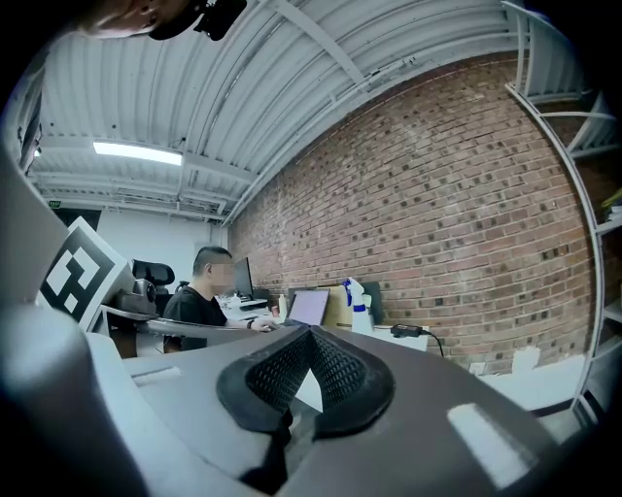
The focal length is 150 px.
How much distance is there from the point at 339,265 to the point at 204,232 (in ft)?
10.263

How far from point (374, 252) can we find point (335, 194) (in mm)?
556

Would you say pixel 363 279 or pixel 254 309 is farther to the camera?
pixel 254 309

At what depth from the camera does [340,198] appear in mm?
1086

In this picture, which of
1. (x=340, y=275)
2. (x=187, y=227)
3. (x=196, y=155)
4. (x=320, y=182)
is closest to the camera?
(x=340, y=275)

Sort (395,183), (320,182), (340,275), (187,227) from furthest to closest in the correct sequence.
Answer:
(187,227) > (320,182) > (340,275) > (395,183)

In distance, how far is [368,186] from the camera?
92.8cm

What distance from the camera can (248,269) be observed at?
126.7 cm

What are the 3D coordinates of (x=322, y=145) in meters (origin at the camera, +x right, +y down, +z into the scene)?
(0.101, -1.021, 1.261)

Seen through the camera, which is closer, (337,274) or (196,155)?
(337,274)

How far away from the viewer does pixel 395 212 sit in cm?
80.5

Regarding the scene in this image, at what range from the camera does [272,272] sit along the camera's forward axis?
1.650 meters

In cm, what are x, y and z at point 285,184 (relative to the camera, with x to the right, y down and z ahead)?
(-31.1, -75.1, 161.9)

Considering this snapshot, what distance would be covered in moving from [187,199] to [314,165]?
2.753 metres

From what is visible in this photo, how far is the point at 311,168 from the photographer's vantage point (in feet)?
4.373

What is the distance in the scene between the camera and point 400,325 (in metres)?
0.581

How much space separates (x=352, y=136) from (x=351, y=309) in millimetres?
1302

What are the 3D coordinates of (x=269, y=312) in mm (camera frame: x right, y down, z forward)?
(-425, 638, 1385)

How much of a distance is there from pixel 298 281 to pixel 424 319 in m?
1.016

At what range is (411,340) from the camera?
1.546 feet

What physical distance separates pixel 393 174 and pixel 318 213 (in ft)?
2.135

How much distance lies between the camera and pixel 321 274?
1161mm

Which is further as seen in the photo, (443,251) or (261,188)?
(261,188)
